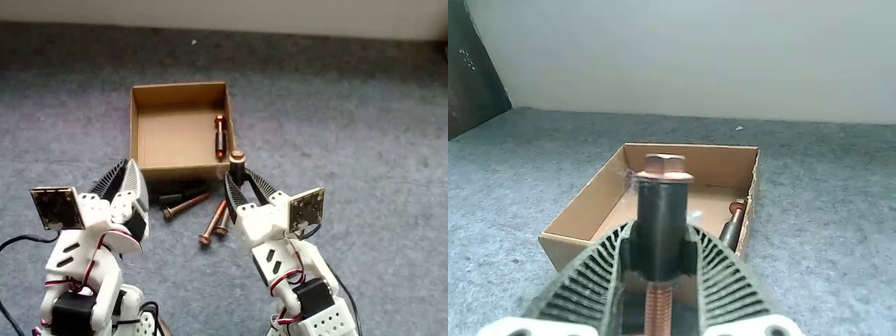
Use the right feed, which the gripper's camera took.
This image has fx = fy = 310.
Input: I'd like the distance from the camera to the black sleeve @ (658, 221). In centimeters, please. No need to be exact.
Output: approximately 10 centimeters
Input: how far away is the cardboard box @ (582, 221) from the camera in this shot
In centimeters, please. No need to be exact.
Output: approximately 30 centimeters
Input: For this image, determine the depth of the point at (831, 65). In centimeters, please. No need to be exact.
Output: approximately 39 centimeters
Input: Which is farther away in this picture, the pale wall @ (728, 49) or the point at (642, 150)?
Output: the pale wall @ (728, 49)
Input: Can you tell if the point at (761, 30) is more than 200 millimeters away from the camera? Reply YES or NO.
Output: YES
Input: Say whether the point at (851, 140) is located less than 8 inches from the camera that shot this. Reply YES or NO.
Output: NO
